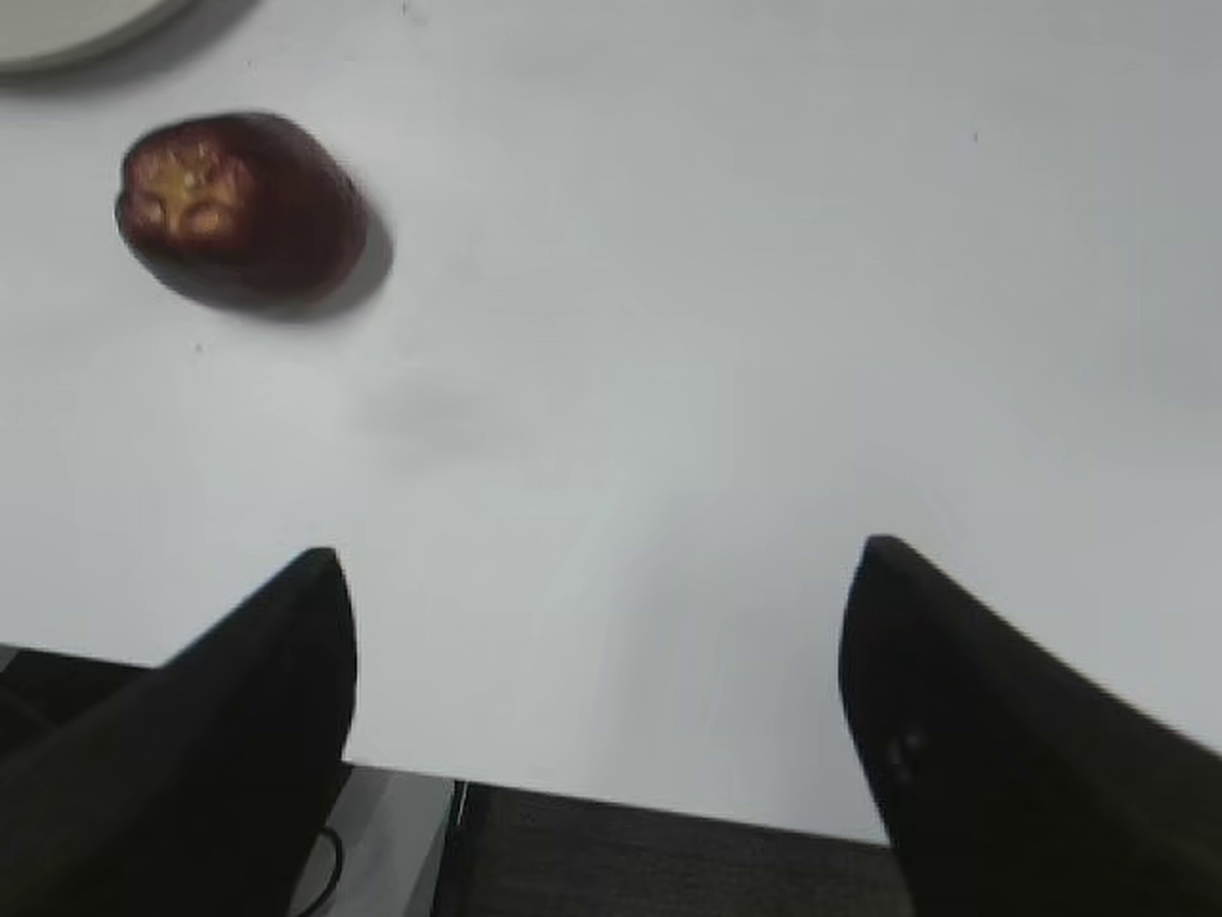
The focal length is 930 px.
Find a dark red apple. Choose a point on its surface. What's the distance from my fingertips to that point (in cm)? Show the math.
Where the fingertips would meet: at (605, 620), depth ≈ 12.1 cm
Dark red apple: at (239, 209), depth ≈ 27.8 cm
Ahead = object depth - fingertip depth = 27.8 - 12.1 = 15.7 cm
Right of the fingertips ≈ -11.0 cm
Down from the fingertips ≈ -8.9 cm
Total distance = sqrt(ahead^2 + right^2 + down^2) = sqrt(15.7^2 + (-11.0)^2 + (-8.9)^2) = 21.1 cm
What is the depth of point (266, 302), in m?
0.321
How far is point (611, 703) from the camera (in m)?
0.352
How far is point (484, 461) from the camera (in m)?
0.354
